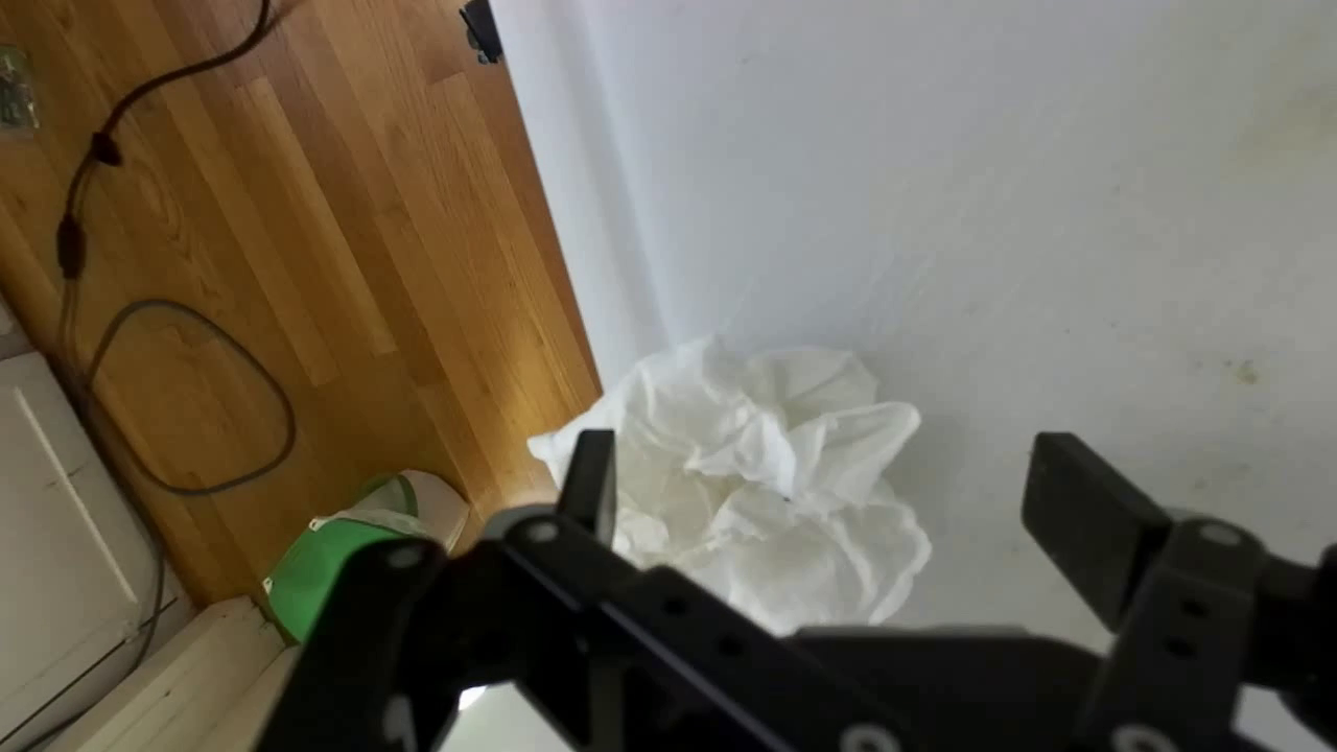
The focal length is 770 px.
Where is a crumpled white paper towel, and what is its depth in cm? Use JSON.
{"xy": [770, 471], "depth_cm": 18.8}
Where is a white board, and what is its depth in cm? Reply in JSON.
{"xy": [941, 209], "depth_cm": 18.5}
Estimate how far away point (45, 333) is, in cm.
136.8
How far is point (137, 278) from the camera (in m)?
1.31
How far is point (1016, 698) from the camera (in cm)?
8.5
